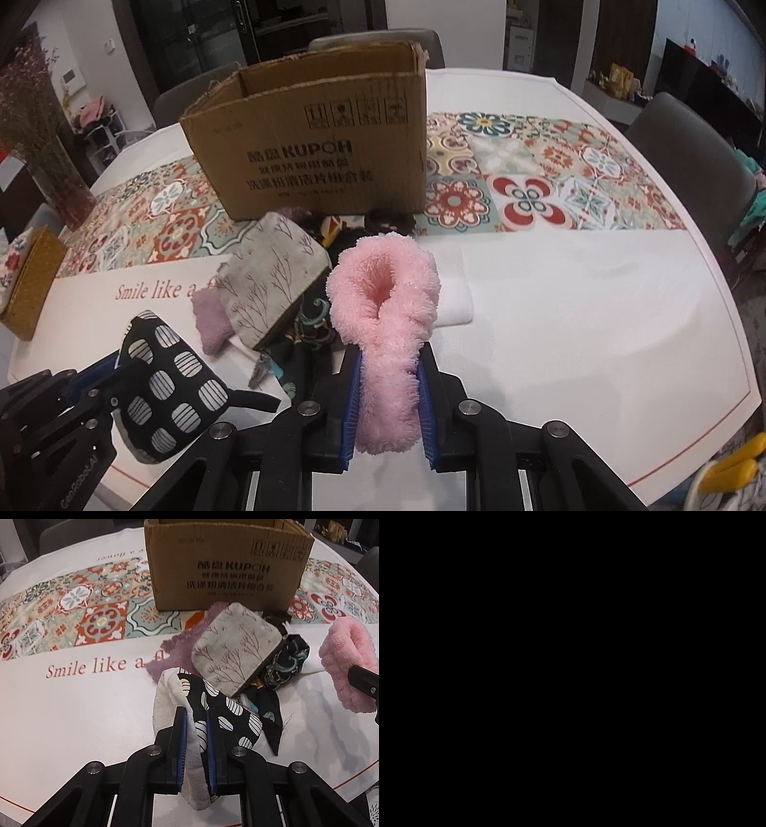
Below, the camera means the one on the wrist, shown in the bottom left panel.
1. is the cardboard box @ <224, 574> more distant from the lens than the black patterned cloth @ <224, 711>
yes
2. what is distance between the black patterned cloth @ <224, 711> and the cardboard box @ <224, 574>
Looks like 204 millimeters.
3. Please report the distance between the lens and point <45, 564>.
Close to 512 millimeters.
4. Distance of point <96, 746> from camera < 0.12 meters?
no
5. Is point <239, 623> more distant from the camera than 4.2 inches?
yes
